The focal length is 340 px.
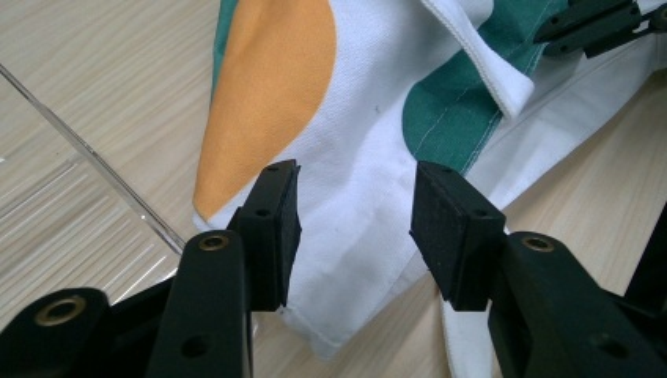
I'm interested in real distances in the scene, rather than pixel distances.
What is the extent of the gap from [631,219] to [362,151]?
0.502 feet

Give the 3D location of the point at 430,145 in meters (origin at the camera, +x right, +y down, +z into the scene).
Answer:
(0.047, -0.021, 0.165)

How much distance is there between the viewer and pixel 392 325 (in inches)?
6.31

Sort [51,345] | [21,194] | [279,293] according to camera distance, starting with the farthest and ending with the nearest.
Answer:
[21,194] → [279,293] → [51,345]

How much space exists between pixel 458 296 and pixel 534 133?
13.9 cm

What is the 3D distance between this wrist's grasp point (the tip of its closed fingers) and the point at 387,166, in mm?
57

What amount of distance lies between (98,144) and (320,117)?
0.488ft

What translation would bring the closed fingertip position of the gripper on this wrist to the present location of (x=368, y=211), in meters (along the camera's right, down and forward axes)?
(0.006, 0.008, 0.045)

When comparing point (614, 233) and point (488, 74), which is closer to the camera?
point (488, 74)

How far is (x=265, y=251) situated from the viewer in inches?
3.09

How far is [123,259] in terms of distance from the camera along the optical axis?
174 millimetres

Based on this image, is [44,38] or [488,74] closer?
[488,74]

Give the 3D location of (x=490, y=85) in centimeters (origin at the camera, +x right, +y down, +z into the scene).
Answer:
(6.4, -4.2, 14.0)

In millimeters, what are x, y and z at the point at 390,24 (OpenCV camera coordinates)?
(25, -72, 148)

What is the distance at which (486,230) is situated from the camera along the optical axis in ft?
0.247

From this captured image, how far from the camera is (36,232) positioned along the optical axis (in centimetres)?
18.0

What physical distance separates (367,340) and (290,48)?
13.5 centimetres

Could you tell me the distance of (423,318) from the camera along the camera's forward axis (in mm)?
161

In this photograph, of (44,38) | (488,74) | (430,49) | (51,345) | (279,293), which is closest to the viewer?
(51,345)

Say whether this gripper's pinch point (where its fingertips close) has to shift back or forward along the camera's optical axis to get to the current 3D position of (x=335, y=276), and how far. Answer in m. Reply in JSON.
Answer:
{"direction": "forward", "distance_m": 0.032}

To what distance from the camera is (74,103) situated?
0.716 ft

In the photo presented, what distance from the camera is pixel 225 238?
0.075 meters

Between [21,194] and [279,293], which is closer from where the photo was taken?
[279,293]

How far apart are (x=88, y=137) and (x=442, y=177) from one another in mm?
213

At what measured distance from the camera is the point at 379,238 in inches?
6.03

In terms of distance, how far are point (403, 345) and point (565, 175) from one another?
134mm

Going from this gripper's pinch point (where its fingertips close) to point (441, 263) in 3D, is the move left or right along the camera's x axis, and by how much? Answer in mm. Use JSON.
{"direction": "right", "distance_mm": 18}
